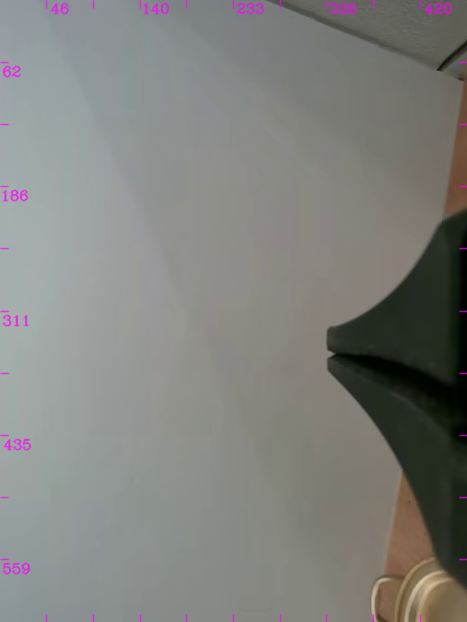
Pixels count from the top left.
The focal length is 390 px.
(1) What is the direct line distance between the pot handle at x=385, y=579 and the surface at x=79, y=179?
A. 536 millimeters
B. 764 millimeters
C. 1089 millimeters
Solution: A.
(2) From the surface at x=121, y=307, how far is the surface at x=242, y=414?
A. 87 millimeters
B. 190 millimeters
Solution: B.
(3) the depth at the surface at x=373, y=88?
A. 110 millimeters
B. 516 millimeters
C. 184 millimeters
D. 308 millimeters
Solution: B.
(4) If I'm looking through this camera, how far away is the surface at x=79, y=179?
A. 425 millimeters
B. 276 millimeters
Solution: A.
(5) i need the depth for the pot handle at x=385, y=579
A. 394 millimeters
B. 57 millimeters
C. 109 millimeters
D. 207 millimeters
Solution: A.
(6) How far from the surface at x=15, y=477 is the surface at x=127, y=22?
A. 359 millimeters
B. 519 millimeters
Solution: B.
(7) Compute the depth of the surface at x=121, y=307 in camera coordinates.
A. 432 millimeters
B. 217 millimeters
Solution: A.
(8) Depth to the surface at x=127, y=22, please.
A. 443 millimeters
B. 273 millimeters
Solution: A.
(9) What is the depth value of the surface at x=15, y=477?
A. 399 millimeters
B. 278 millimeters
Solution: A.
